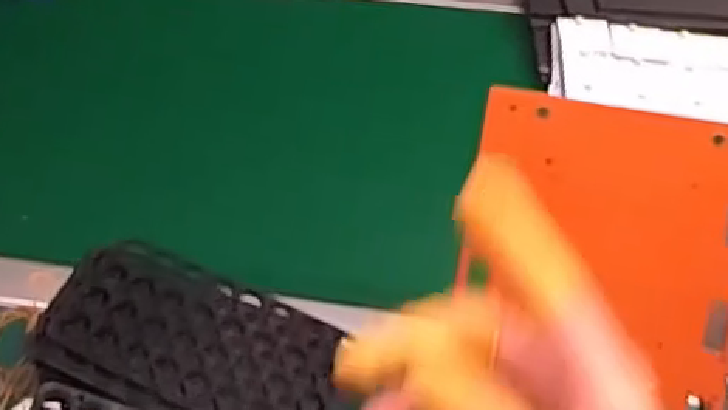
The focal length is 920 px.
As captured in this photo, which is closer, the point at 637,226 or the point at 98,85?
the point at 637,226

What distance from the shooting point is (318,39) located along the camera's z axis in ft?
3.41

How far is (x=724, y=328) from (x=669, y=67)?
0.39m

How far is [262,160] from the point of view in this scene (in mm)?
1068

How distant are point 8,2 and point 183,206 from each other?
306 millimetres

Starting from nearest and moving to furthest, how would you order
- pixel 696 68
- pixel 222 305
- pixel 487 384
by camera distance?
pixel 487 384, pixel 222 305, pixel 696 68

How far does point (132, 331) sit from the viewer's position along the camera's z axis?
60.9 centimetres

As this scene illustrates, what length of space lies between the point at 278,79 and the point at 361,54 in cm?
10.0

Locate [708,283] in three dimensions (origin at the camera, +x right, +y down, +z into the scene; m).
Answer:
(0.194, 0.043, 0.567)

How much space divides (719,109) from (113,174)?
62.1 centimetres

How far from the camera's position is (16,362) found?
65.0cm

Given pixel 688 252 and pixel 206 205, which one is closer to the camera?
pixel 688 252

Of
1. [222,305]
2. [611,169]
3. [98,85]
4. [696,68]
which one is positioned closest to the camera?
[611,169]

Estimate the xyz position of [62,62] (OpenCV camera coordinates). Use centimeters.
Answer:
(-33.4, -15.7, 97.7)

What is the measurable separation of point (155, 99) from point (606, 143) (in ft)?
2.00

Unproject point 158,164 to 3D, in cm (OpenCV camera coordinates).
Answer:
(-23.8, -4.6, 104.5)

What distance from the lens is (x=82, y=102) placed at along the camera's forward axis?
0.99 m

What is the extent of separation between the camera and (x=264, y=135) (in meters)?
1.06

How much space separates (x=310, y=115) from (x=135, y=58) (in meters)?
0.21

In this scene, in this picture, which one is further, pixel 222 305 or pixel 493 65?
pixel 493 65

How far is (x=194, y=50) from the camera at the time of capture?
1024 millimetres

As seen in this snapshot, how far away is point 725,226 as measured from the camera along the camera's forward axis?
22.11 inches

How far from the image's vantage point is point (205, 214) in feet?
3.50
